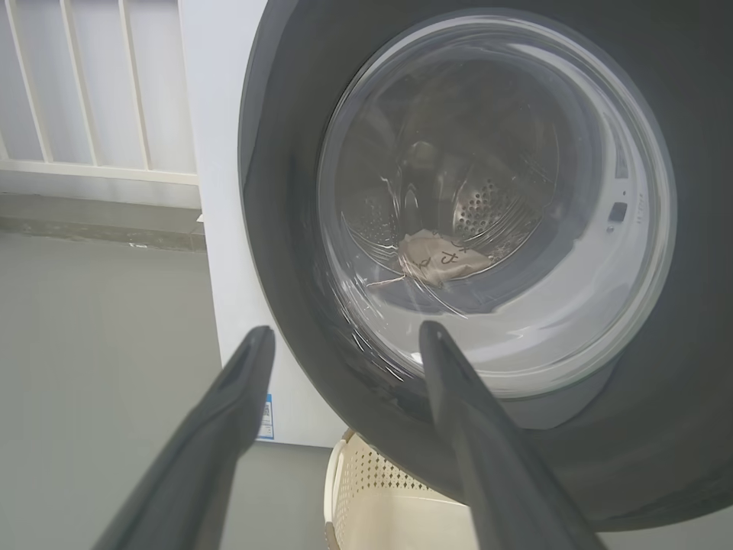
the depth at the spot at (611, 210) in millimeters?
Looks like 451 millimeters.

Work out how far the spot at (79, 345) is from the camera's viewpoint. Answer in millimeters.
The depth is 851 millimeters.

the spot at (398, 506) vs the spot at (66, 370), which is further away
Probably the spot at (66, 370).

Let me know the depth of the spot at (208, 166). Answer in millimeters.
436 millimeters.

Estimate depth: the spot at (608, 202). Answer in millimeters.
I'd say 449 millimeters.

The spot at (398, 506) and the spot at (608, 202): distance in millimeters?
Close to 538 millimeters.

